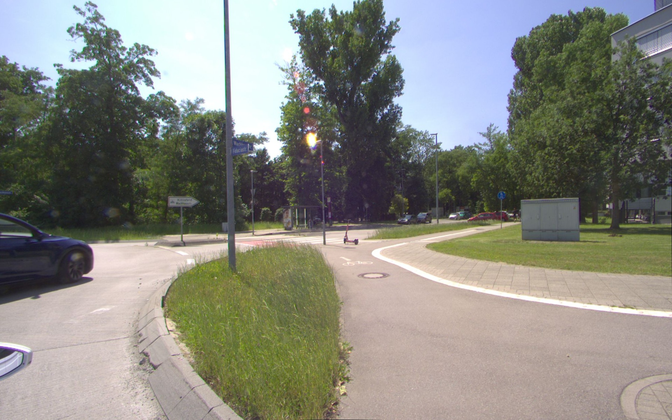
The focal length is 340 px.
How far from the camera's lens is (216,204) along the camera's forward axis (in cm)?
3484

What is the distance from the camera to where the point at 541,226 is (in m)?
14.1

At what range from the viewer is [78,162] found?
31.2 meters

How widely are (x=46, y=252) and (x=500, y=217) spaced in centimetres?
5164

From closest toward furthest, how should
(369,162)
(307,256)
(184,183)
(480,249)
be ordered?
(307,256) < (480,249) < (184,183) < (369,162)

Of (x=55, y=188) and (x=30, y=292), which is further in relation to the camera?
(x=55, y=188)

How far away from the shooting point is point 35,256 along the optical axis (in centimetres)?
670

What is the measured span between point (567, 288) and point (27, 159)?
54.6 metres

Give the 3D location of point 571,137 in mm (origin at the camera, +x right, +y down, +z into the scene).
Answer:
(14807, -4813, 21660)

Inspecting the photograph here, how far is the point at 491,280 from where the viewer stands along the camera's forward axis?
704cm

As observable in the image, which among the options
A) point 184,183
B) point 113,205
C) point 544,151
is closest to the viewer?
point 544,151

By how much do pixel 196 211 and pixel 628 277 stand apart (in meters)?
34.2

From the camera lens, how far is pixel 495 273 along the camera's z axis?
304 inches

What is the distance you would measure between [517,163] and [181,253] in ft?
113

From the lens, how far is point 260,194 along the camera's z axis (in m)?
60.9

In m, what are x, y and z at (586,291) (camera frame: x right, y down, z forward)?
(4.24, 1.23, 5.84)

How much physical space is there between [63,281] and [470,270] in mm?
9027

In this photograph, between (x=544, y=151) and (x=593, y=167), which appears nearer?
(x=593, y=167)

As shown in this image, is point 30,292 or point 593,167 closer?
point 30,292

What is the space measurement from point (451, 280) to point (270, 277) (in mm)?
4103

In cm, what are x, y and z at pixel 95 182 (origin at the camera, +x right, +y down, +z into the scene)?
(-2403, -327, 3430)

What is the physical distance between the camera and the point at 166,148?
126 feet

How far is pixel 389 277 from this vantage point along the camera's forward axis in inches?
310
